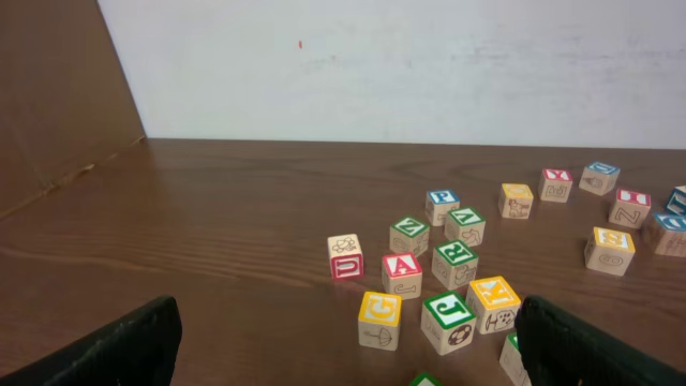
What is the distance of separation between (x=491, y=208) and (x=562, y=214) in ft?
0.259

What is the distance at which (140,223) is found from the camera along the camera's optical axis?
0.439 m

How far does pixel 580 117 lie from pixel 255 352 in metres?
0.573

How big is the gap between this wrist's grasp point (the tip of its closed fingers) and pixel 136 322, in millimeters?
49

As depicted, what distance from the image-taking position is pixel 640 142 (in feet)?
1.797

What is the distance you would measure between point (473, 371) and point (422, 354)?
0.037 meters

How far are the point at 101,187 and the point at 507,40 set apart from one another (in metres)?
0.653

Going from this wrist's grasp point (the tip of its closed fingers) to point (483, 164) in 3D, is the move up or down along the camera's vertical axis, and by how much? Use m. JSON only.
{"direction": "up", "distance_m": 0.077}

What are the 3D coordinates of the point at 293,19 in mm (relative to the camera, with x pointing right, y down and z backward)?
(-83, -274, -547)

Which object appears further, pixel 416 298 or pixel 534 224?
pixel 534 224

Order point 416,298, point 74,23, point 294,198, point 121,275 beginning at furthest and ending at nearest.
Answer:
point 74,23 → point 294,198 → point 121,275 → point 416,298

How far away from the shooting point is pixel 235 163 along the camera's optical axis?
0.581 m

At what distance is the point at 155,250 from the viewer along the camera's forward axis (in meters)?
0.390

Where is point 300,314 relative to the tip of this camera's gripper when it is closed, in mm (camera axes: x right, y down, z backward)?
(-38, 72, -209)

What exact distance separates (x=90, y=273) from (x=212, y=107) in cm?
37.6

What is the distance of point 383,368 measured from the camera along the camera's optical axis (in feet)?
0.845

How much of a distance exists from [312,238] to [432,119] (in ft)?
1.046

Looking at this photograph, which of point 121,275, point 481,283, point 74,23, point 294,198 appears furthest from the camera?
point 74,23

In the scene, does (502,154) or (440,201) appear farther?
(502,154)

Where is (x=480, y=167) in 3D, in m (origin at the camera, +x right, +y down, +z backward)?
(0.202, -0.038, -0.519)

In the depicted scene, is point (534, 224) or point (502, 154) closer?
point (534, 224)

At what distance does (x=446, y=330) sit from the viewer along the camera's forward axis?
9.82 inches

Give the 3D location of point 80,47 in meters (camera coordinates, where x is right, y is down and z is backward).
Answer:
(-0.431, -0.237, -0.561)

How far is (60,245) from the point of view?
0.408 m

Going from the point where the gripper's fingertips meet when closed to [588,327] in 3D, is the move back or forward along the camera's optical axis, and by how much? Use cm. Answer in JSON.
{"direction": "back", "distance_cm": 2.2}

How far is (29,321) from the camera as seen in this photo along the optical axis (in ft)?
1.027

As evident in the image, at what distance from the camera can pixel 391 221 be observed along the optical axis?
41.5cm
